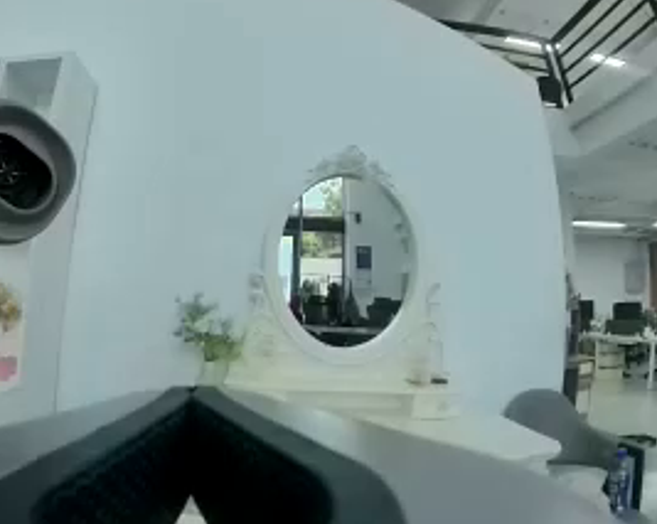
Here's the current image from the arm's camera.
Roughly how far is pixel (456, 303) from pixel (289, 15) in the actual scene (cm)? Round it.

about 126 centimetres

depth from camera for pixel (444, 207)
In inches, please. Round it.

about 54 inches

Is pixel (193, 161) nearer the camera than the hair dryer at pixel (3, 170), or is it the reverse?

the hair dryer at pixel (3, 170)

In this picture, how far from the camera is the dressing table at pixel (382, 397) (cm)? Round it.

about 123 centimetres

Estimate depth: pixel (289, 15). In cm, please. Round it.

about 133 centimetres

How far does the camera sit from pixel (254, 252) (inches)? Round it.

about 48 inches

